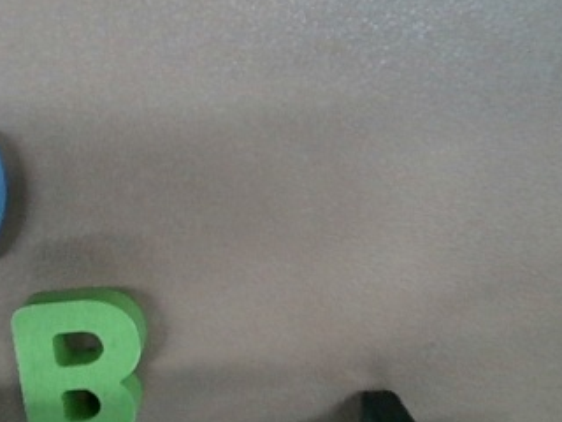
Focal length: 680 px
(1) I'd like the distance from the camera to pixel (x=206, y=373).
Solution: approx. 145 mm
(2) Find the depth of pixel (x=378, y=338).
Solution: approx. 146 mm
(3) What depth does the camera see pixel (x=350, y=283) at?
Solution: approx. 143 mm
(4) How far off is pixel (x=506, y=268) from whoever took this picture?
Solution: approx. 145 mm
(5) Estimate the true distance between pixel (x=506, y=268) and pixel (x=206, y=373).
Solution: approx. 65 mm
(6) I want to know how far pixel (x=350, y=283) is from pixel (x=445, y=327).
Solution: approx. 22 mm
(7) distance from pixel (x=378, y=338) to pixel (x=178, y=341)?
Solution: approx. 41 mm
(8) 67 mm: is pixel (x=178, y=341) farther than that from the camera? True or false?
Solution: true
